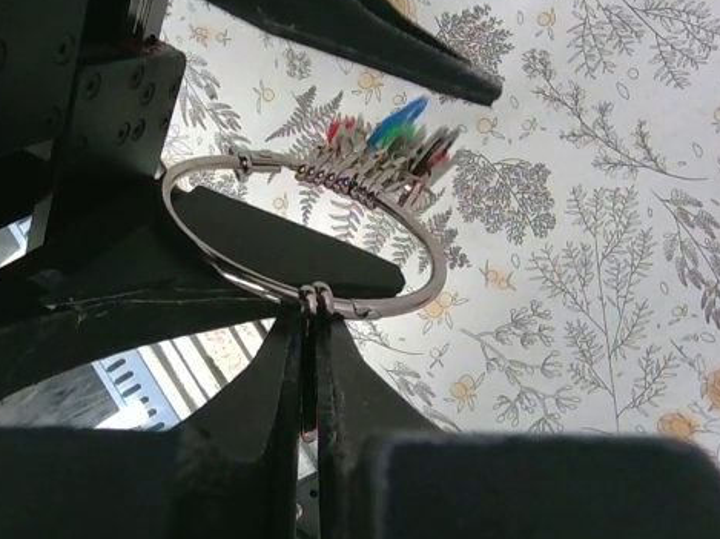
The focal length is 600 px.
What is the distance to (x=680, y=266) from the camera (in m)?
0.380

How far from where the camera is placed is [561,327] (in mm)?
396

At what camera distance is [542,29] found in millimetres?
370

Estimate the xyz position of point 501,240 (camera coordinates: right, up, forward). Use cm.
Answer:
(9.0, 1.9, 39.2)

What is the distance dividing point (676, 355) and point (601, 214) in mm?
100

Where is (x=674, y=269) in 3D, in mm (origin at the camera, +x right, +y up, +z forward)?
(192, 0, 381)

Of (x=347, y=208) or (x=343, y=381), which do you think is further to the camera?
(x=347, y=208)

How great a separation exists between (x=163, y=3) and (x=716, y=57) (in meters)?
0.340

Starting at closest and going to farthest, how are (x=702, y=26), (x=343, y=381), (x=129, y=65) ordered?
(x=343, y=381) → (x=129, y=65) → (x=702, y=26)

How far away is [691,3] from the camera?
1.171ft

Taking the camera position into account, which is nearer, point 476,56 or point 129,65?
point 129,65

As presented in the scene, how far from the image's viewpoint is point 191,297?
0.432 feet

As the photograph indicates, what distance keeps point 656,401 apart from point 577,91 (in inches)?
7.88

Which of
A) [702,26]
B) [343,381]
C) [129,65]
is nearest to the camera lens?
[343,381]

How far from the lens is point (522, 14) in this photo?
370mm

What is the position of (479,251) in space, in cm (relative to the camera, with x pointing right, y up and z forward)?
(7.7, 1.2, 39.5)

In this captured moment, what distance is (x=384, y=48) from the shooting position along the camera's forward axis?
4.58 inches

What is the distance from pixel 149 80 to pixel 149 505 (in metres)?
0.133

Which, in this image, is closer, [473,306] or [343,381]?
[343,381]

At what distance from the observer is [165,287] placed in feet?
0.422

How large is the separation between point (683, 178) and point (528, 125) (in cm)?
9.6

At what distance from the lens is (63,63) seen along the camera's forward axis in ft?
0.356

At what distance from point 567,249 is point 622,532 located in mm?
375
